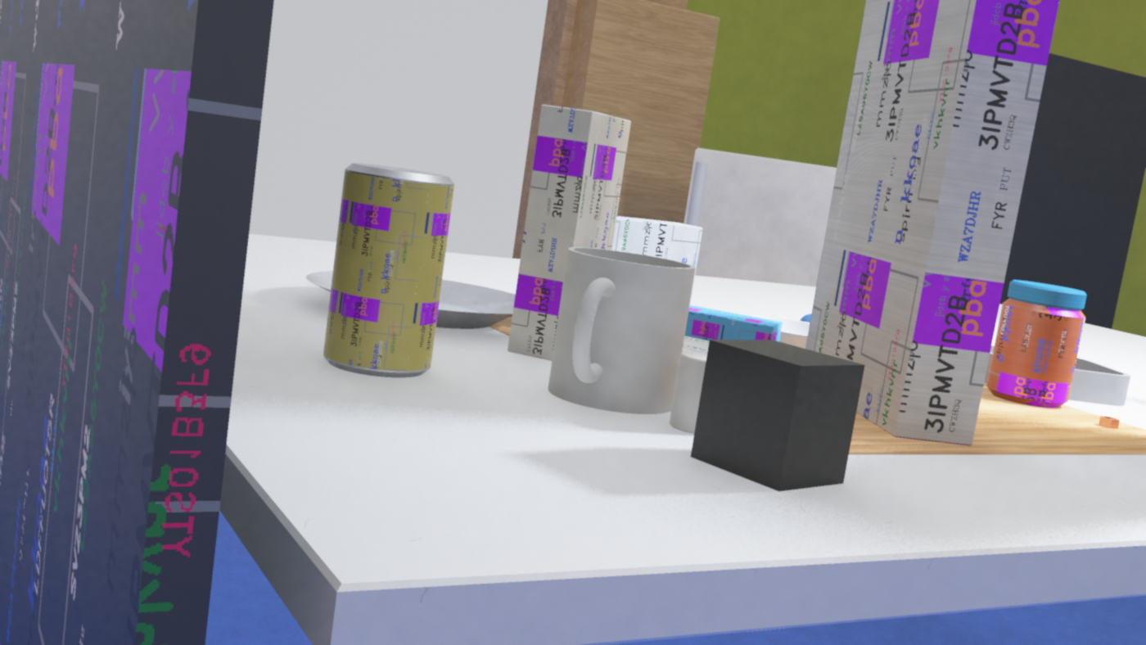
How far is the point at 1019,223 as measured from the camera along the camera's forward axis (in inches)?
119.57

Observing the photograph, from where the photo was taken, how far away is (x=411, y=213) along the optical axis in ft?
2.28

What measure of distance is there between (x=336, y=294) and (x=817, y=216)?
78.61 inches

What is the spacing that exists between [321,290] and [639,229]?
11.13 inches

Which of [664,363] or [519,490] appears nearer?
[519,490]

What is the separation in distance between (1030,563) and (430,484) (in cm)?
27.6

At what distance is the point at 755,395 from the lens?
23.28 inches

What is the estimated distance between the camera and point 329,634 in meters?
0.39

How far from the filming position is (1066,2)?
4542mm

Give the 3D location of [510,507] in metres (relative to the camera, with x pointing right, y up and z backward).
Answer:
(-0.026, -0.076, -0.491)

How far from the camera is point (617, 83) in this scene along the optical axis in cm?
301.4

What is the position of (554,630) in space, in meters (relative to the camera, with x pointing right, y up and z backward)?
(-0.007, -0.110, -0.426)

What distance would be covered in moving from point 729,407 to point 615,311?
119 mm

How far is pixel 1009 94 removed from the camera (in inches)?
28.57

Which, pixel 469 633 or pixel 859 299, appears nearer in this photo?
pixel 469 633

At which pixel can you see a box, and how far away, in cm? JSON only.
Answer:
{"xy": [565, 214], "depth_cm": 83.2}

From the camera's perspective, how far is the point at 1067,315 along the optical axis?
0.94 meters

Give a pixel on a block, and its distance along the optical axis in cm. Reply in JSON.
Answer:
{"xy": [777, 413], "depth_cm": 58.1}

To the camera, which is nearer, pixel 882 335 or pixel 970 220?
pixel 970 220
